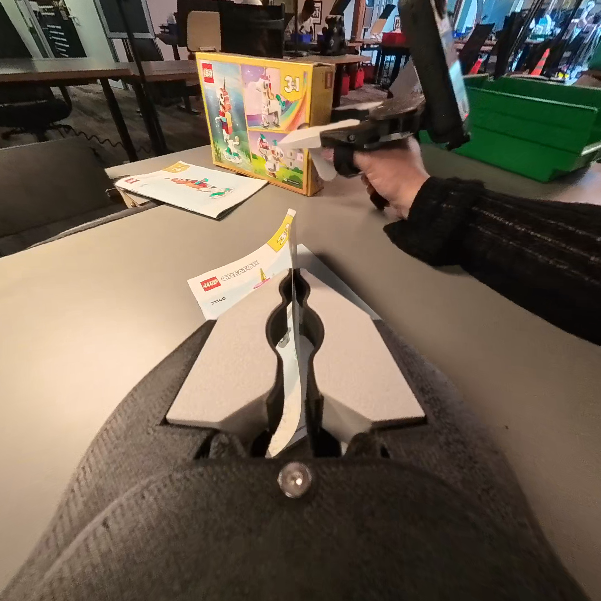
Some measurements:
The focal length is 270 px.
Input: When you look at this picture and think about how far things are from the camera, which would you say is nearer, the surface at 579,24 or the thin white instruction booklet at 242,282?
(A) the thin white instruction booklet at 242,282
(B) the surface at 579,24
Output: (A) the thin white instruction booklet at 242,282
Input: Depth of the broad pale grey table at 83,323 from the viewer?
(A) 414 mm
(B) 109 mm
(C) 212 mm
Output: (C) 212 mm
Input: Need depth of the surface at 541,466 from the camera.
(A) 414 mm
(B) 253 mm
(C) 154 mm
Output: (C) 154 mm
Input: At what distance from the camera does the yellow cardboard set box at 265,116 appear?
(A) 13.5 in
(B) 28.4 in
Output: (A) 13.5 in
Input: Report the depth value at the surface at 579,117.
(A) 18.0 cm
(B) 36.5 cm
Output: (B) 36.5 cm
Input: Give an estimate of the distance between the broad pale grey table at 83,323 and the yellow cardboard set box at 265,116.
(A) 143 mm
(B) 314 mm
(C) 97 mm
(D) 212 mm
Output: (B) 314 mm
